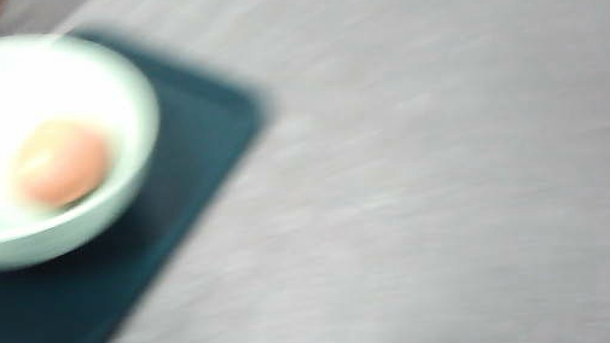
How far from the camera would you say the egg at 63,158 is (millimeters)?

278 millimeters

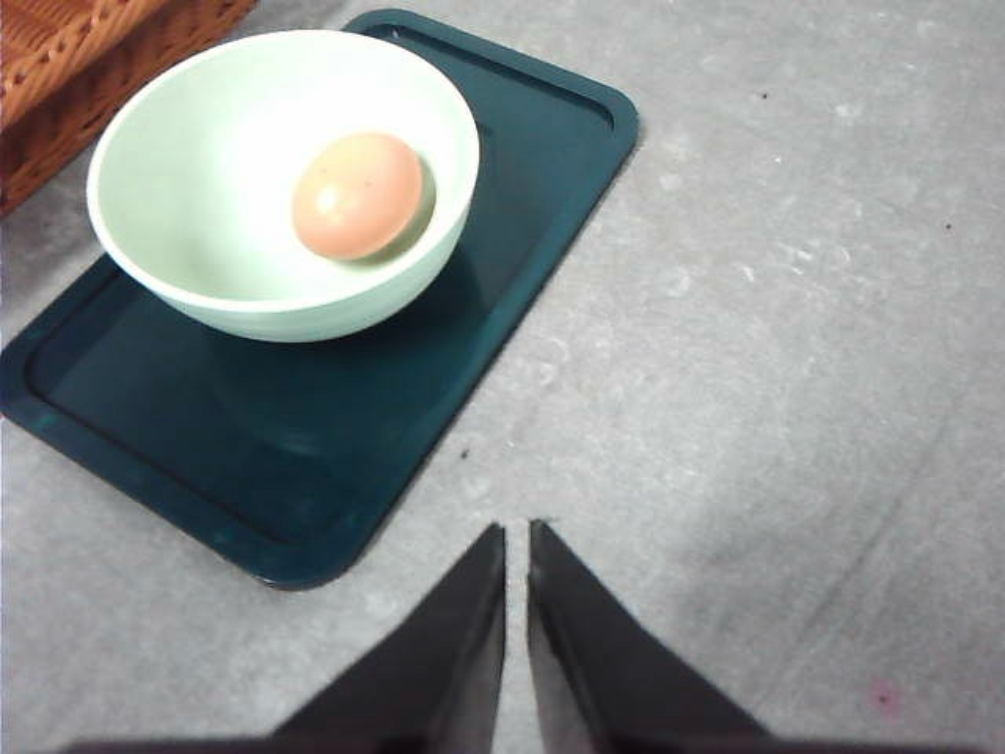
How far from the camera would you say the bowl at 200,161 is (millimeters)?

275 millimeters

